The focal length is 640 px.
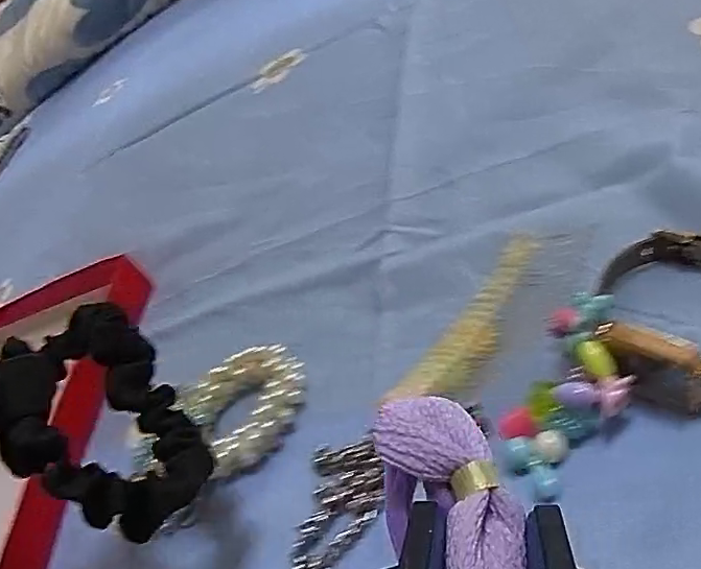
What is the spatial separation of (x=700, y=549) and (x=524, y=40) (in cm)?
28.9

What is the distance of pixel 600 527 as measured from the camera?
0.16 m

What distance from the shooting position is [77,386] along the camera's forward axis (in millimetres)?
314

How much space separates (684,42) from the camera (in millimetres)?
272

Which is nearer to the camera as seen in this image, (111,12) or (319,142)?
(319,142)

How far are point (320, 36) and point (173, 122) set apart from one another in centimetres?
14.9

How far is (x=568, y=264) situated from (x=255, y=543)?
0.15 meters

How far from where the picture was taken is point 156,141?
52.9cm

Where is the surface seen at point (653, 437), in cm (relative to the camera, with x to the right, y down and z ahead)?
(8.5, 4.3, 16.4)

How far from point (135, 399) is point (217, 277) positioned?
15.2 centimetres

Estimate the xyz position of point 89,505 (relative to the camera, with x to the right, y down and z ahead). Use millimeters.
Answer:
(-78, 61, 169)

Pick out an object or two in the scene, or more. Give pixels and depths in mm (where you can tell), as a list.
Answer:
- pearl bracelet (247,407)
- silver chain (340,506)
- beaded bracelet (569,393)
- purple hair tie (465,475)
- watch (685,319): 184 mm

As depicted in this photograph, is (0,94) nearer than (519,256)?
No

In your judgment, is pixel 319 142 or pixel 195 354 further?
pixel 319 142

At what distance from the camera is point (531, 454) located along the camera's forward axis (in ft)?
0.58

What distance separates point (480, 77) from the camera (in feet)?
1.09

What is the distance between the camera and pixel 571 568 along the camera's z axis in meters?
0.09

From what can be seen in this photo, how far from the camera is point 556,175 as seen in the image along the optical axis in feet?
0.84
